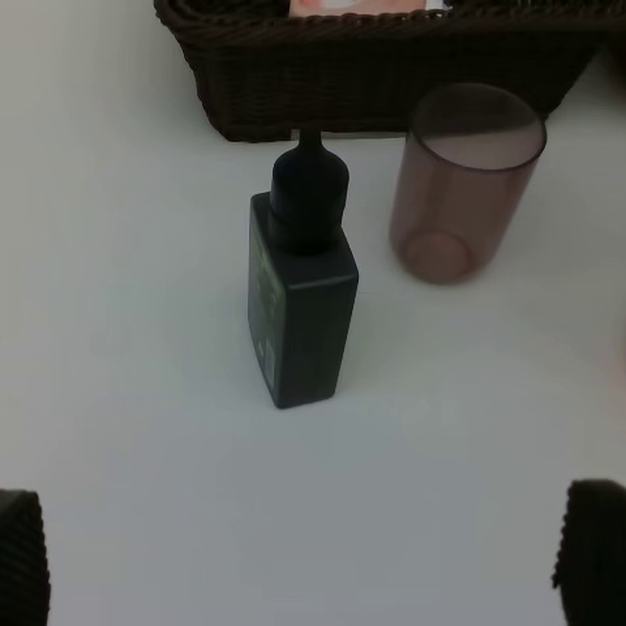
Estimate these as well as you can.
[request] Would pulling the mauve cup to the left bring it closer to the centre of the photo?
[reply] Yes
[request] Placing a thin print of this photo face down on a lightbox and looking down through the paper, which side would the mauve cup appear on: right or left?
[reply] Left
